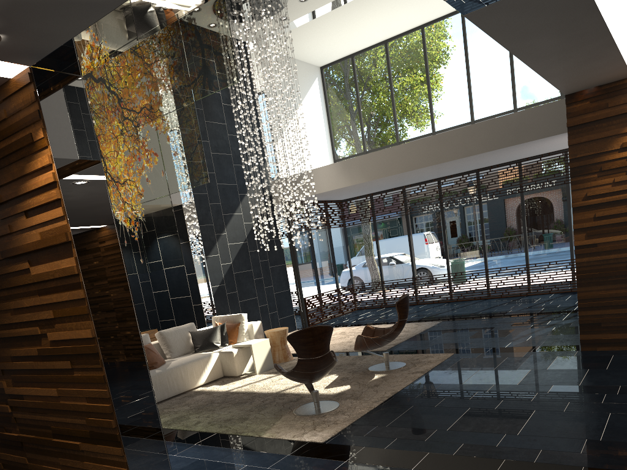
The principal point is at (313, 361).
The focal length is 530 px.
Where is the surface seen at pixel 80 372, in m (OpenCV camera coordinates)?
(-1.46, 0.07, 3.31)

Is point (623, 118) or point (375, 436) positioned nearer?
point (375, 436)

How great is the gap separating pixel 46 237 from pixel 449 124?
10383 millimetres

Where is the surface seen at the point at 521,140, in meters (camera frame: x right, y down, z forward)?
(3.39, -3.61, 8.61)

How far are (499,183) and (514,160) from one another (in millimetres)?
526

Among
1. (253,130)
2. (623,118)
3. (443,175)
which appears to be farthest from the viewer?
(443,175)

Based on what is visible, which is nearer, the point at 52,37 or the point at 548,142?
the point at 52,37

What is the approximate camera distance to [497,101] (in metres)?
10.8

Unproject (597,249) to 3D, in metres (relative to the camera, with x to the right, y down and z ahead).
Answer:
(3.12, -1.23, 5.79)

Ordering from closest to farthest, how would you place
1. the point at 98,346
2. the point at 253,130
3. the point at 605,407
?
the point at 98,346 < the point at 605,407 < the point at 253,130

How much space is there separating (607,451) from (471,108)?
966 cm

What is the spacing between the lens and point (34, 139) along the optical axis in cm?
294

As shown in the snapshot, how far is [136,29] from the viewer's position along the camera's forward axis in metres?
2.62

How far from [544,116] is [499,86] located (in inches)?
114

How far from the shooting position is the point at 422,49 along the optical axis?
37.2 feet

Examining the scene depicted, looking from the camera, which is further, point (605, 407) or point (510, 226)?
point (510, 226)

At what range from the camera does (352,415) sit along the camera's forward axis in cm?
512

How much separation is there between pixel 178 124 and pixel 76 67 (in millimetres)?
1085

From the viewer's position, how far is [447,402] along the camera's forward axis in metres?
5.07

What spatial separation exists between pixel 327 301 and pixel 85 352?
9726 millimetres

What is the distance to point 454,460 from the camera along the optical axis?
12.4 feet

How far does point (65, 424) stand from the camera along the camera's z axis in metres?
3.58

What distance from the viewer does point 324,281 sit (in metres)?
12.7
